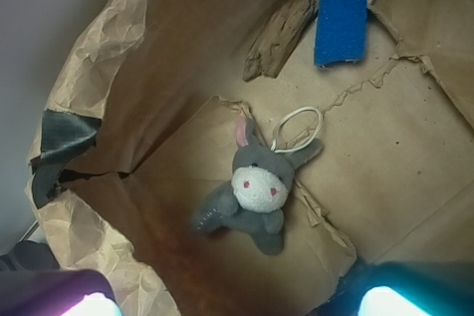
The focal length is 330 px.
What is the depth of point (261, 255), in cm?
21.8
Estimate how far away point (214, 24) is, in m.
0.20
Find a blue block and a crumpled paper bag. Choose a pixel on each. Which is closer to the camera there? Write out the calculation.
Blue block: pixel (341, 2), depth ≈ 18.1 cm
Crumpled paper bag: pixel (105, 84), depth ≈ 14.9 cm
Compare the depths: 14.9 < 18.1
Closer to the camera: crumpled paper bag
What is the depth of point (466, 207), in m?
0.18
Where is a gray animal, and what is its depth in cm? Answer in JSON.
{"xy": [254, 191], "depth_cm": 18.3}
